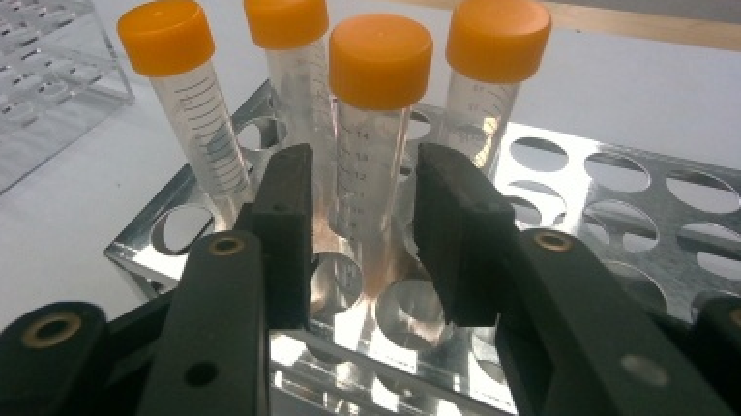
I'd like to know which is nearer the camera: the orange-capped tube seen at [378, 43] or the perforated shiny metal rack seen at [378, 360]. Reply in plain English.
The orange-capped tube is nearer.
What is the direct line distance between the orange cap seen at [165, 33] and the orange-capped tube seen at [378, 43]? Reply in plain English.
Approximately 2 inches.
